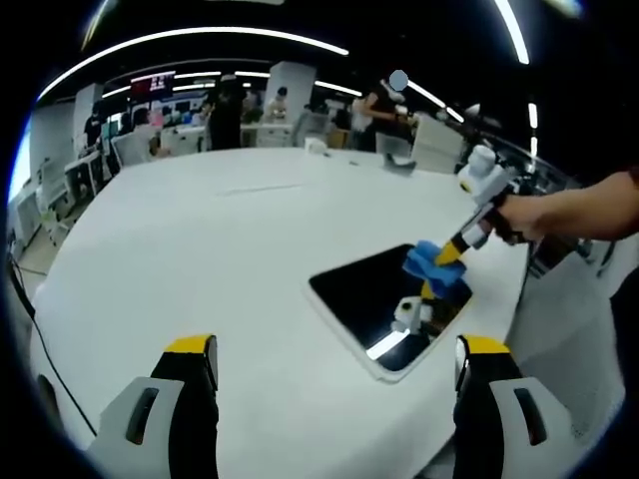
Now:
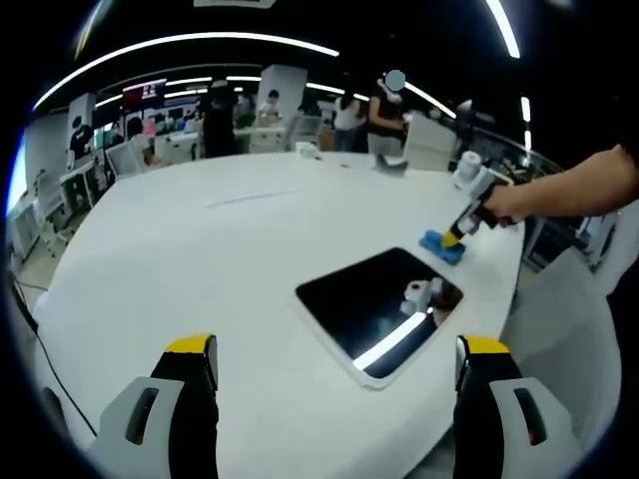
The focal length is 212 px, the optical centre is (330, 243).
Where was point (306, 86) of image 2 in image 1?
[314, 84]
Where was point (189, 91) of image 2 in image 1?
[196, 85]
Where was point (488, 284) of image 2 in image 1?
[495, 284]
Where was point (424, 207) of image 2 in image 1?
[432, 206]
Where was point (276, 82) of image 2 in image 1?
[284, 79]
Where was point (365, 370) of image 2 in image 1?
[380, 362]
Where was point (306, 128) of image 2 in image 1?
[313, 125]
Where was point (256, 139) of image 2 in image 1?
[262, 134]
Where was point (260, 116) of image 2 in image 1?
[267, 112]
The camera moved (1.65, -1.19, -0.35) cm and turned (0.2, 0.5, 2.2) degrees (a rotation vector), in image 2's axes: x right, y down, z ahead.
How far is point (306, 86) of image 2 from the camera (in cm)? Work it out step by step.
In image 1: (314, 84)
Lens distortion: too large to triangulate
Depth: about 406.9 cm
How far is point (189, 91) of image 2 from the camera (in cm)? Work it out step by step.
In image 1: (196, 85)
Lens distortion: too large to triangulate
Depth: about 311.6 cm
